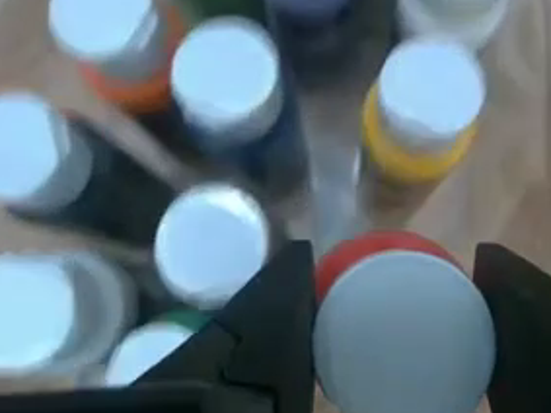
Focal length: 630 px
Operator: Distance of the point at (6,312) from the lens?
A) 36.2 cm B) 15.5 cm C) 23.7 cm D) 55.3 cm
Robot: B
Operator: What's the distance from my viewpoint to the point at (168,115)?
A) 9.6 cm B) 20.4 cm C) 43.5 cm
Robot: B
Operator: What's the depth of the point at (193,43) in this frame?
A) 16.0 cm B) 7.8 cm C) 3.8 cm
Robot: A
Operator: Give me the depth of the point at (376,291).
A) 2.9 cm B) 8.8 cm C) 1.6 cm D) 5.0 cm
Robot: B
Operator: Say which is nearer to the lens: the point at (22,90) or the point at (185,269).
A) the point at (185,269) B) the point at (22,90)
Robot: A
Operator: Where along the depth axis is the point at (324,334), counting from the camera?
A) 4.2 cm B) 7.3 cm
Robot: B
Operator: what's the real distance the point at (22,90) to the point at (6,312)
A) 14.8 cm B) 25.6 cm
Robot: A
